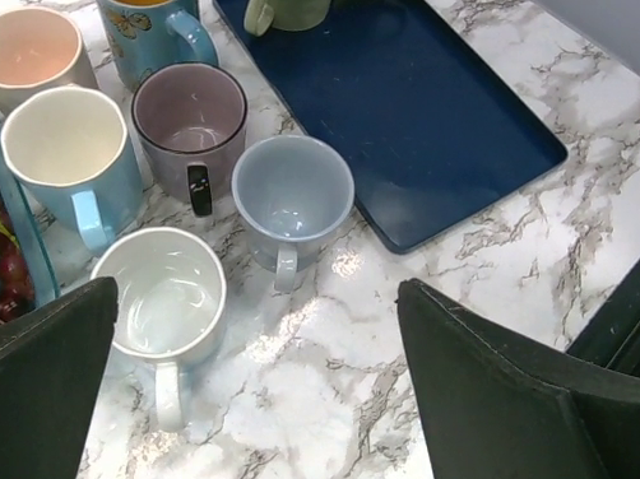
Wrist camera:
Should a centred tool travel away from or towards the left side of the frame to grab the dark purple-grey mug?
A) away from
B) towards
B
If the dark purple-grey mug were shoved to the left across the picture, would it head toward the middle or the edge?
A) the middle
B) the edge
B
